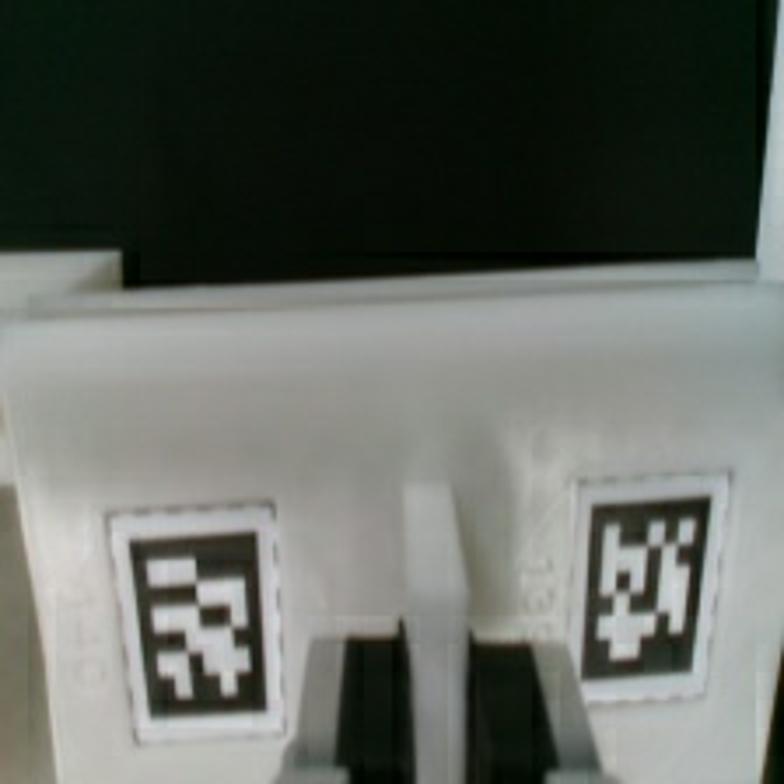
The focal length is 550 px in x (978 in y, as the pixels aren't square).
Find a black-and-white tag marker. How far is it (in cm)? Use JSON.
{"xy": [201, 603], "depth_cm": 11.9}
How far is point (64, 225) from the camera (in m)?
0.13
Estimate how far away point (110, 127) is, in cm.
13.0
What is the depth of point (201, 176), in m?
0.13
